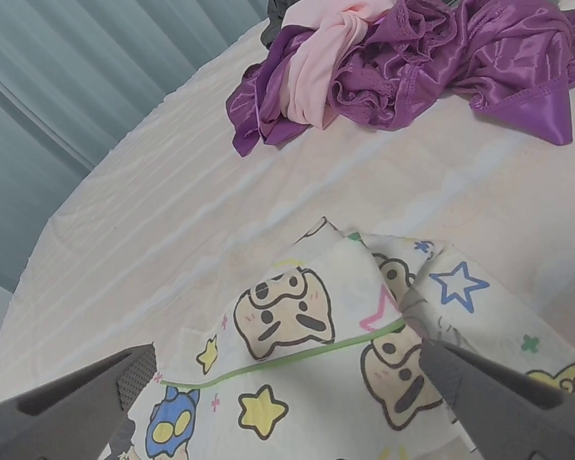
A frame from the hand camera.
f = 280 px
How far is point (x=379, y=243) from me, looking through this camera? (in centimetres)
14.9 cm
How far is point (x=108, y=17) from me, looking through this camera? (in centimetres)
94.6 cm
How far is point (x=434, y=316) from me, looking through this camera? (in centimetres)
12.3 cm
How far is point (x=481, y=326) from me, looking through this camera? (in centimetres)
10.8 cm
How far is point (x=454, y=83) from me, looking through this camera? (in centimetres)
18.5 cm
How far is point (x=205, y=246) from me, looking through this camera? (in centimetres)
25.8 cm
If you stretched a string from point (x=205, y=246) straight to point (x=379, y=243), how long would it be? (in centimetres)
16.8 cm
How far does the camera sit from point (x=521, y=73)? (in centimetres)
13.0 cm
